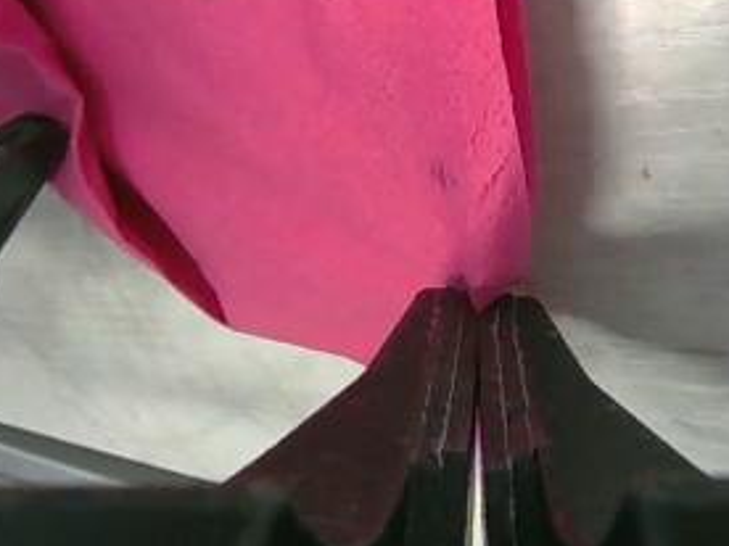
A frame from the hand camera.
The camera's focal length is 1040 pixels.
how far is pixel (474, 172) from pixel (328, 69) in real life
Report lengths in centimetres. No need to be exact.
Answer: 3
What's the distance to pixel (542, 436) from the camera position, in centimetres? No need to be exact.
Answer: 9
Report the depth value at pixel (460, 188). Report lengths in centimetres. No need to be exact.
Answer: 15
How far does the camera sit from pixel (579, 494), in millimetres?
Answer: 76
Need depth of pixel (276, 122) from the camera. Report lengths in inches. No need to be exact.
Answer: 7
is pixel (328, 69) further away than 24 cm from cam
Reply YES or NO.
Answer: NO
